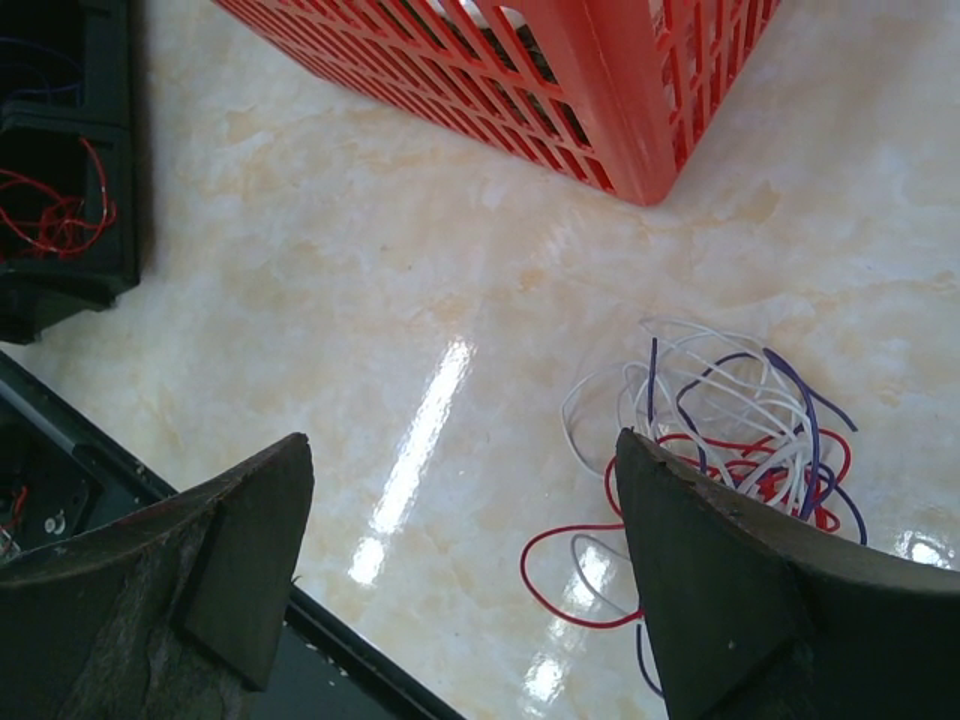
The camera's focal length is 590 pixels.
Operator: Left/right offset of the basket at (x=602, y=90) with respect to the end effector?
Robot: right: 0.040 meters
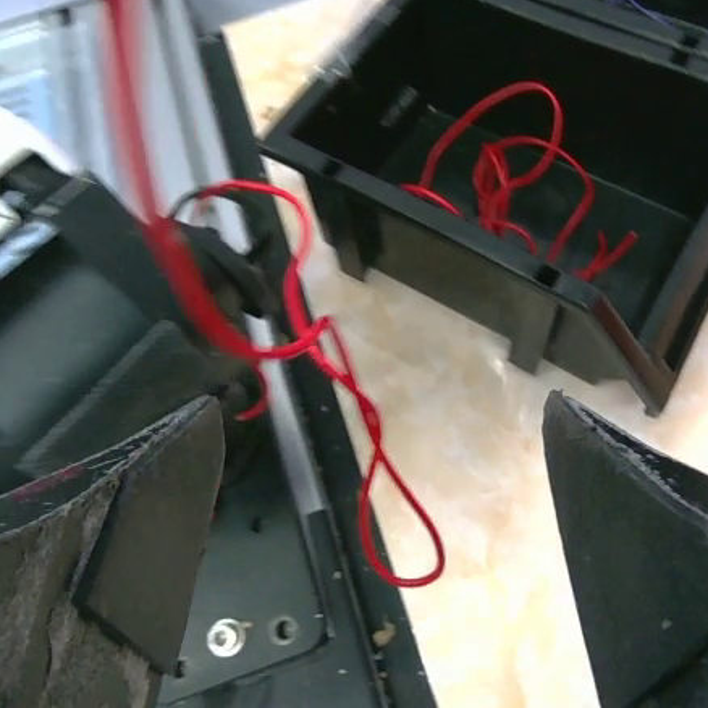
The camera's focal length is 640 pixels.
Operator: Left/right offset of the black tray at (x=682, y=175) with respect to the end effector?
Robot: right: 0.130 meters
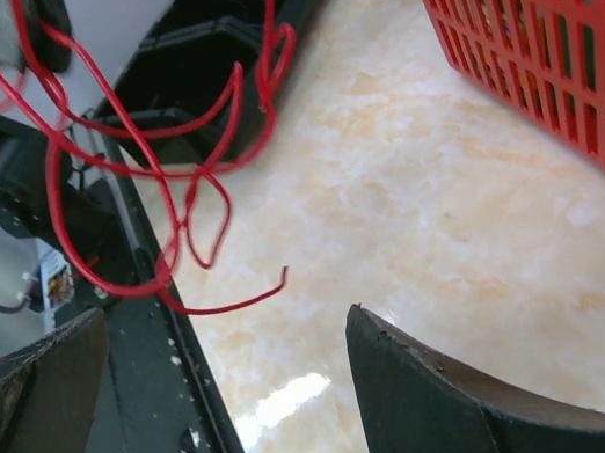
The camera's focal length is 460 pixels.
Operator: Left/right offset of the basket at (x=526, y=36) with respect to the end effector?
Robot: right: 0.156 meters
